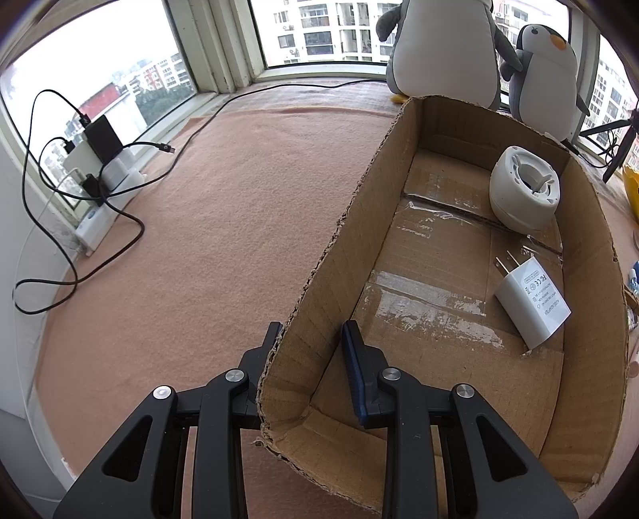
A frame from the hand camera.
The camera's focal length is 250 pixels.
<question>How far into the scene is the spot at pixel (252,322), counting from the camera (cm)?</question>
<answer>14.6cm</answer>
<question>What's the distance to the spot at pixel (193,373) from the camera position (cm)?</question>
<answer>13.2cm</answer>
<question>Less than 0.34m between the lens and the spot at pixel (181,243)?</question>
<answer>Yes</answer>
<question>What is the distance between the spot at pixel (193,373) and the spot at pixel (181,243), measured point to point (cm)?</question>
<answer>11.3cm</answer>
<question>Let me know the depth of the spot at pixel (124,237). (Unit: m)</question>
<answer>0.213m</answer>
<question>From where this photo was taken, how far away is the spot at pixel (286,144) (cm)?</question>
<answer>24.7cm</answer>
